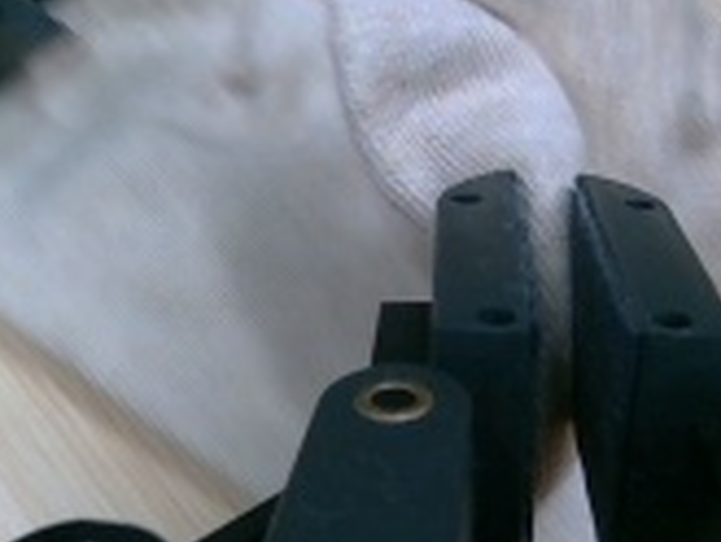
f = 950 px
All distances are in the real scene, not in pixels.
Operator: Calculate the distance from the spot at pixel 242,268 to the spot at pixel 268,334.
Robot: 1.0 cm.
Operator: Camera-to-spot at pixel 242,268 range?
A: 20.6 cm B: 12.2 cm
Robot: B: 12.2 cm
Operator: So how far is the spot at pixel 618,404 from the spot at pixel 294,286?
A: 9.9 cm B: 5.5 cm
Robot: B: 5.5 cm
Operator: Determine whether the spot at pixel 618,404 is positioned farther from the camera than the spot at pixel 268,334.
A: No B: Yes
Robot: A: No
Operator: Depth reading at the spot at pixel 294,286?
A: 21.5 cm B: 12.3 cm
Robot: B: 12.3 cm
